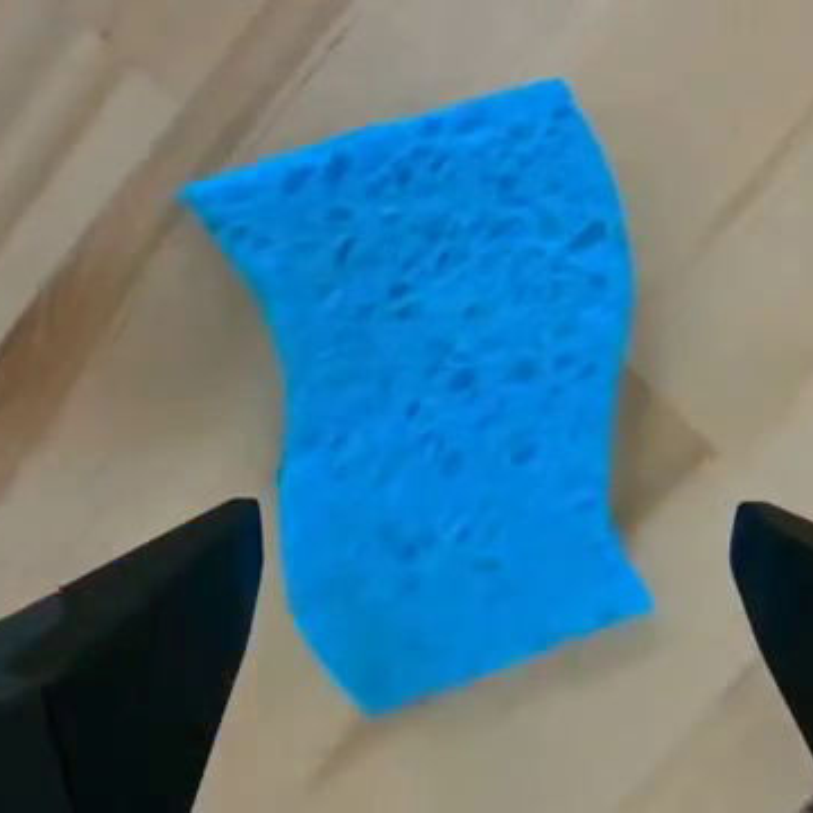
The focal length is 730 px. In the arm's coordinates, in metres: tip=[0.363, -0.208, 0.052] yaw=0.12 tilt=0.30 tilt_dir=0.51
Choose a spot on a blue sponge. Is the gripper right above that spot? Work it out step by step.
Blue sponge: pixel (450, 371)
Spot straight below the gripper: (456, 480)
Gap right in the picture ≈ -0.001 m
Gap up in the picture ≈ 0.020 m
Picture right, in the arm's axes = (cos(yaw), sin(yaw)) = (cos(0.12), sin(0.12)) = (0.993, 0.120)
Picture up, in the arm's axes = (-sin(yaw), cos(yaw)) = (-0.120, 0.993)
Move = gap right × picture right + gap up × picture up = -0.001 × (0.993, 0.120) + 0.020 × (-0.120, 0.993) = (-0.003, 0.020) m
Target = tip + move = (0.363, -0.208) + (-0.003, 0.020) = (0.360, -0.188) m
Distance to move = √((-0.003)² + 0.020²) = 0.02022 m
Lined up (within 0.02 m)? 0.02022 ≥ 0.02, so no
